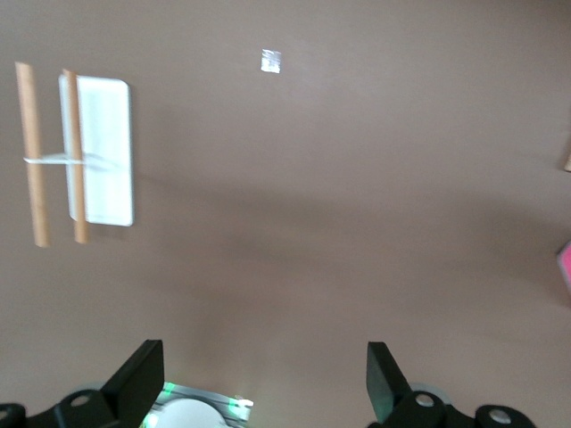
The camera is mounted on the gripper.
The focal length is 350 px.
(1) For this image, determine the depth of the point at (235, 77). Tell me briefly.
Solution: It's roughly 54.6 centimeters from the lens.
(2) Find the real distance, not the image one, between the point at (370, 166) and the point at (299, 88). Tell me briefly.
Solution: That's roughly 17.1 centimeters.
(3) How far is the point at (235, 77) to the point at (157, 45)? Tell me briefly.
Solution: That's roughly 13.1 centimeters.
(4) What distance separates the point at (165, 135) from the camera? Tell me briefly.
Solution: Maybe 57.2 centimeters.
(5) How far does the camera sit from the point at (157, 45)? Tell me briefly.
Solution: Maybe 53.7 centimeters.
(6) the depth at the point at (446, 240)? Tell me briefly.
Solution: Somewhere near 60.4 centimeters.
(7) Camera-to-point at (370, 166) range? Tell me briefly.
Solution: Roughly 57.6 centimeters.
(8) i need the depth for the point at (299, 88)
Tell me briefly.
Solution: 54.8 centimeters, roughly.
